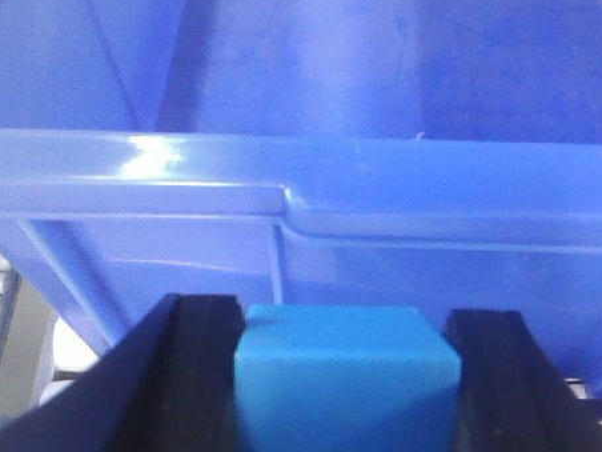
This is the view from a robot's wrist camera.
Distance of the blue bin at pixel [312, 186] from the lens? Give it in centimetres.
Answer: Approximately 16.3 cm.
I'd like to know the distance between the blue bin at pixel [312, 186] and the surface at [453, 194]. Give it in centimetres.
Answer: Straight line: 3.5 cm.
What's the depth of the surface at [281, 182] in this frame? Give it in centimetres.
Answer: About 16.4 cm.
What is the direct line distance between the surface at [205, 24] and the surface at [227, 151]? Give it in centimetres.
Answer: Around 29.2 cm.
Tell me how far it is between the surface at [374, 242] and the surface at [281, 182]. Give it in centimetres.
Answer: Best guess: 2.8 cm.
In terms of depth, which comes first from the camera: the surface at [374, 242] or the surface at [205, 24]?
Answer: The surface at [374, 242] is in front.
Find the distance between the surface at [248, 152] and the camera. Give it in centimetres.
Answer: Somewhere near 16.8 cm.
